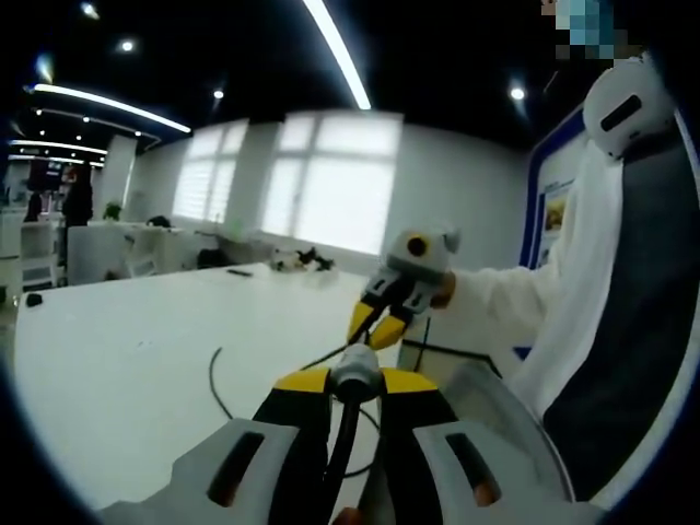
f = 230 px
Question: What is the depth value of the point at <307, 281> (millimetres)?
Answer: 1547 millimetres

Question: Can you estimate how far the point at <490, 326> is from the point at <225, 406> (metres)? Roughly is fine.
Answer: 0.51 metres

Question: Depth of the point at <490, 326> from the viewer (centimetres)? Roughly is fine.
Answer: 32 centimetres

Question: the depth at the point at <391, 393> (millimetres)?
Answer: 78 millimetres

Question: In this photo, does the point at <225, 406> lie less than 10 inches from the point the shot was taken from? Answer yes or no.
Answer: no

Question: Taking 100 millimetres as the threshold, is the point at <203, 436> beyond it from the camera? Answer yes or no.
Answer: yes

